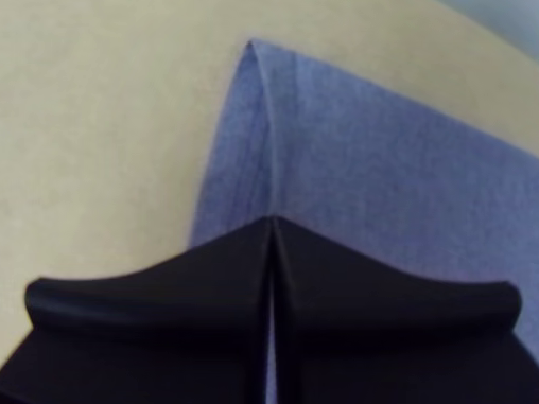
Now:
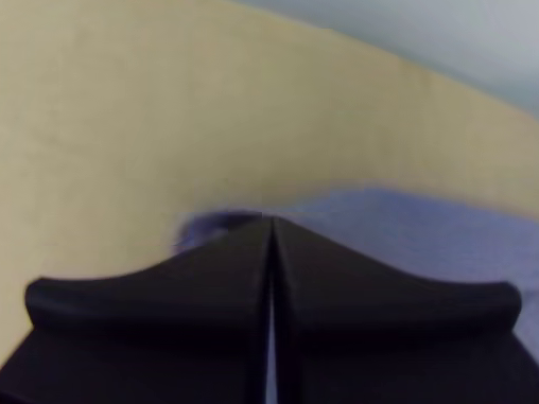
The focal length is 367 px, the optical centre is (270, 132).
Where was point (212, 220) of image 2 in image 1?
hidden
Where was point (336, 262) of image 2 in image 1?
on the gripper
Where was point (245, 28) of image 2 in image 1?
[508, 70]
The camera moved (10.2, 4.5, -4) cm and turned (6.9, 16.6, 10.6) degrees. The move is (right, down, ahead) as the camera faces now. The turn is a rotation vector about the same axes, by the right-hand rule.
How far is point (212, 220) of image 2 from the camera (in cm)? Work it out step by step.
In image 1: hidden, so can't triangulate
Depth by eye ≈ 20.9 cm
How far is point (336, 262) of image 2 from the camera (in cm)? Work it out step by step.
In image 1: it moves with the camera, so can't triangulate
Depth by eye ≈ 6.6 cm
